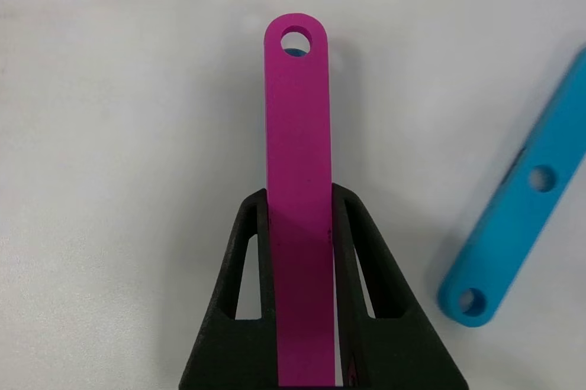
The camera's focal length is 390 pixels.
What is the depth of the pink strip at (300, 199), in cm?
12.4
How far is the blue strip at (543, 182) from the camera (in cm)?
13.5
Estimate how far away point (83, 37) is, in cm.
13.9
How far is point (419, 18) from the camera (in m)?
0.145
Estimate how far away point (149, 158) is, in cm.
13.7
